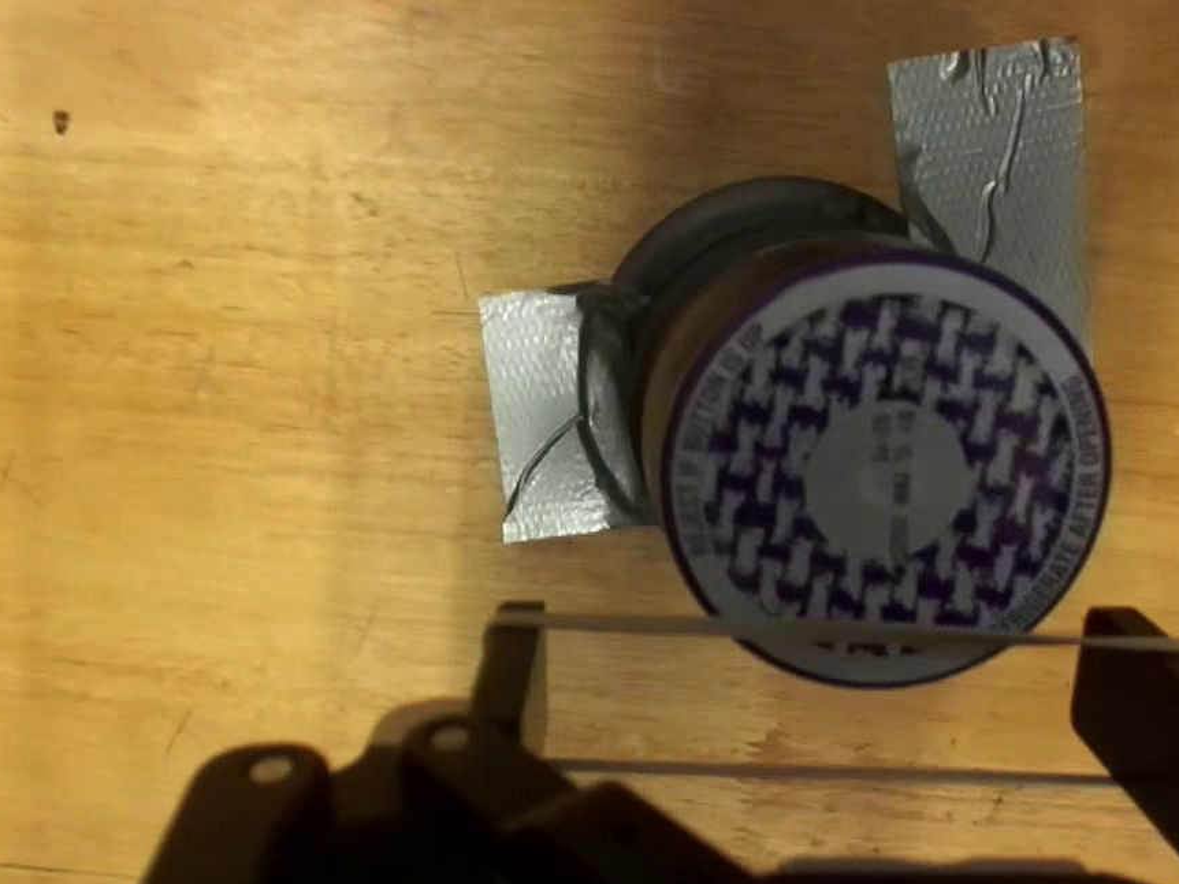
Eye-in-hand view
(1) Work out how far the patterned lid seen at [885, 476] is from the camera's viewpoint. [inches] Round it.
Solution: 6 in
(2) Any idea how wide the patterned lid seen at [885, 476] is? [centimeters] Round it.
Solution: 7 cm
